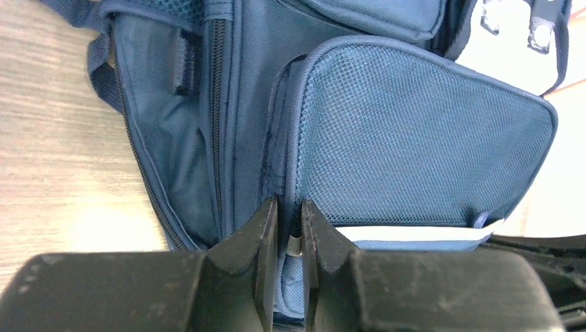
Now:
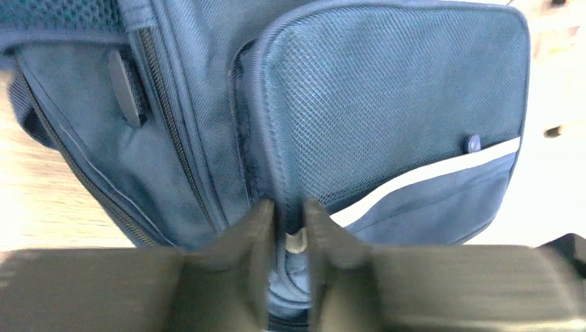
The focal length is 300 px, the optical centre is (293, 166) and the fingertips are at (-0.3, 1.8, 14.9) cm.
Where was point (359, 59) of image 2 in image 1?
[396, 98]
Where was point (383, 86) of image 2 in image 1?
[411, 130]
